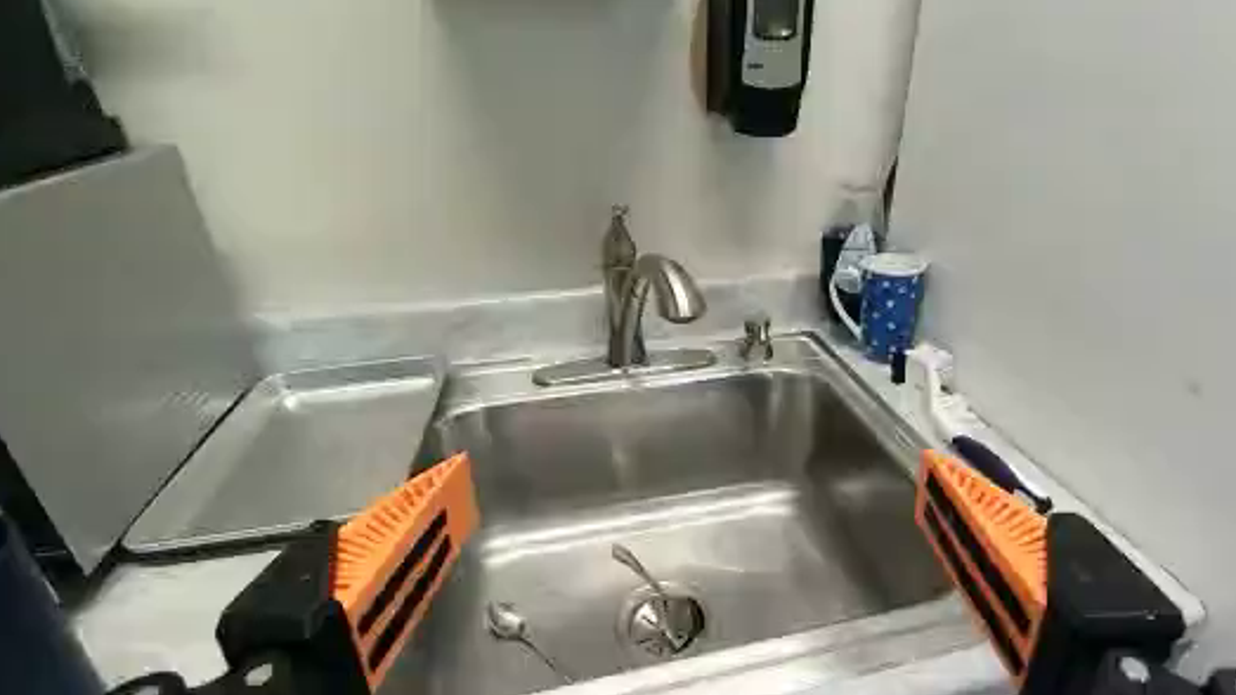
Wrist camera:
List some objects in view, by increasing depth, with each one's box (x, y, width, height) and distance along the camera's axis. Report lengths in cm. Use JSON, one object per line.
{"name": "metal faucet", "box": [603, 208, 104, 161], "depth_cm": 56.9}
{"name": "metal tray", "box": [123, 357, 321, 201], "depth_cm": 64.6}
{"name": "metal spoon", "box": [487, 603, 85, 80], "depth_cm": 67.3}
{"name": "metal spoon", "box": [612, 544, 80, 108], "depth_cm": 67.7}
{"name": "blue mug", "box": [834, 253, 95, 109], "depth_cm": 78.6}

